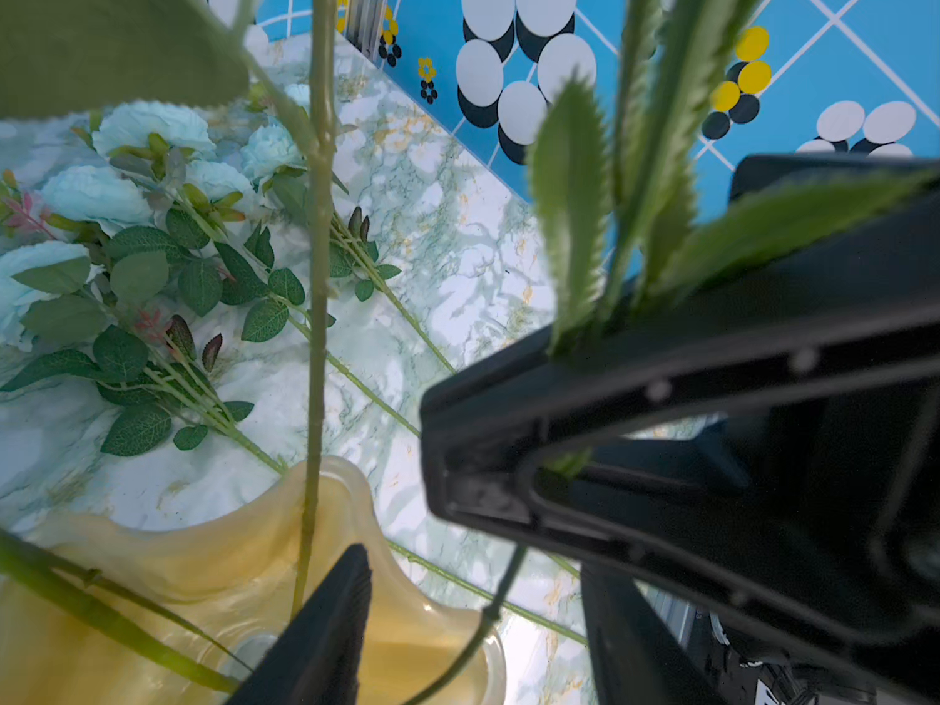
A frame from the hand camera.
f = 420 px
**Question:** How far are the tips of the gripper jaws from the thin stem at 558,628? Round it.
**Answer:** ~0.33 m

